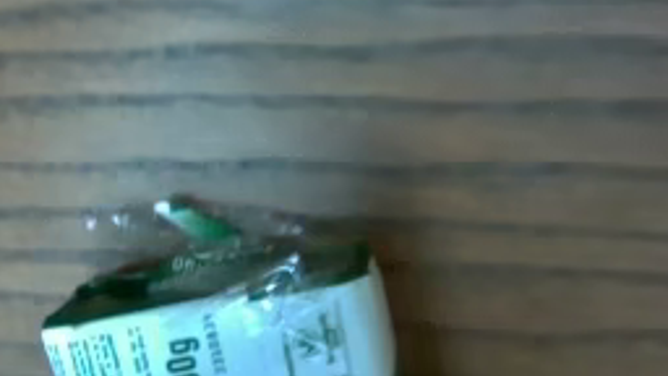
camera depth of the surface at column 559, row 6 (centimetres): 15.5
measured depth of the surface at column 593, row 160 (centimetres): 15.8
depth reading for the surface at column 512, row 126 (centimetres): 15.7
